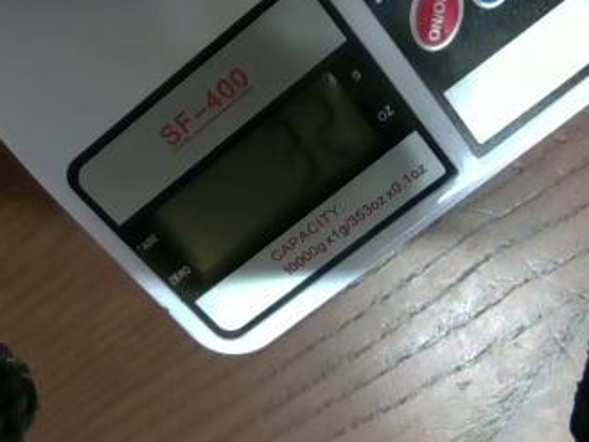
**For the scale at (259,94), what's the left/right correction for the gripper? Roughly is fine.**
left 10 millimetres

**Give the along-axis distance from the fingertip plane to the display at (311,146).
A. 163 millimetres B. 48 millimetres C. 26 millimetres D. 89 millimetres**
B

**With 30 millimetres more along my pointing direction, would I still be short of the scale at (259,94)?
A. No B. Yes**
B

**For the tool to point directly at the scale at (259,94), does it move up or down in the camera picture?
A. up B. down**
A

**Give the up/down error between the gripper's forward axis and the display at (311,146), measured in the wrist camera view.
A. down 23 millimetres B. up 23 millimetres**
B

